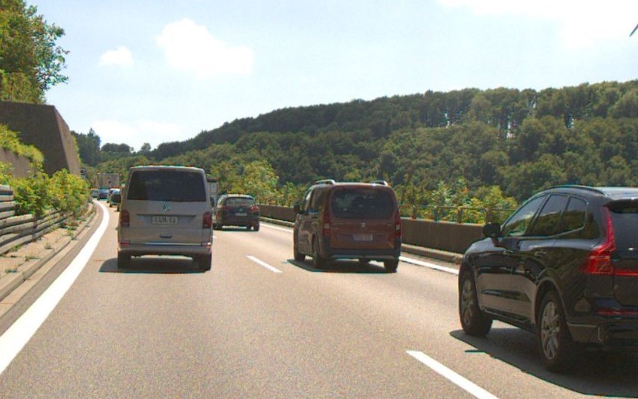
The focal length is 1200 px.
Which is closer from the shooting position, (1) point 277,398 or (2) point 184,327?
(1) point 277,398

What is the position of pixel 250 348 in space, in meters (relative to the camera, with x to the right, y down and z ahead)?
(-0.66, 1.38, 11.70)

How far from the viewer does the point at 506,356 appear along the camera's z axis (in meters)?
11.9

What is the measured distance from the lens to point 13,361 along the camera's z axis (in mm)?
10517

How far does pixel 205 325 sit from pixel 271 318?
1.37m

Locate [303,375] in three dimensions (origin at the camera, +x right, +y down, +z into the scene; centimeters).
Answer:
(-13, 140, 1011)

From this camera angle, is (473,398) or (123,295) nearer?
(473,398)

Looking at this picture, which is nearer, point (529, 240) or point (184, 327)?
point (529, 240)

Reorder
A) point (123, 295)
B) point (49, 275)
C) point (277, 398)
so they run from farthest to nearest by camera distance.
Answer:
point (49, 275) → point (123, 295) → point (277, 398)

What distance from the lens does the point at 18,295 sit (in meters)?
16.8

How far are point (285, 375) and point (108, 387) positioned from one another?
1.63 m

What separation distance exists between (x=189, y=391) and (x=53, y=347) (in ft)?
9.72

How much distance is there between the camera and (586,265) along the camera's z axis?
10.1 metres

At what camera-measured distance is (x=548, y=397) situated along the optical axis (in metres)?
9.46

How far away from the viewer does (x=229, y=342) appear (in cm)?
1216

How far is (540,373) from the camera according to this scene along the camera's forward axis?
10.8m

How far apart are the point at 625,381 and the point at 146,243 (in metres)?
13.2

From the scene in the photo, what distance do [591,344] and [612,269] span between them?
0.67 m

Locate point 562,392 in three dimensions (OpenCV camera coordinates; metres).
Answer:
(1.89, 1.44, 9.64)

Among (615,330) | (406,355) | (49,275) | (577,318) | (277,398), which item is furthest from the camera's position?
(49,275)

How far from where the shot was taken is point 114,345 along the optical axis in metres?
11.7

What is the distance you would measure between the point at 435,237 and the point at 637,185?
22713 mm

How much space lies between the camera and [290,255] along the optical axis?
1173 inches
